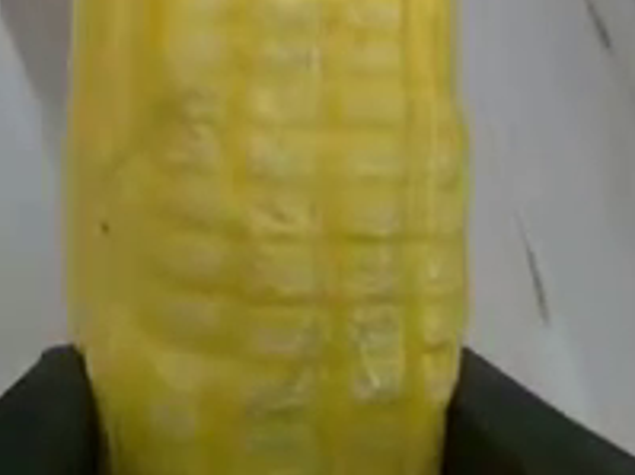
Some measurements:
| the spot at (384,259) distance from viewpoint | 9 cm |
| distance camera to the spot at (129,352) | 9 cm |
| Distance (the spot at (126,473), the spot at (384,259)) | 3 cm |
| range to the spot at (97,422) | 9 cm |
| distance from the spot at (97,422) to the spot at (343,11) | 4 cm |
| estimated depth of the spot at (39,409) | 9 cm |
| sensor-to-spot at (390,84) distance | 9 cm |
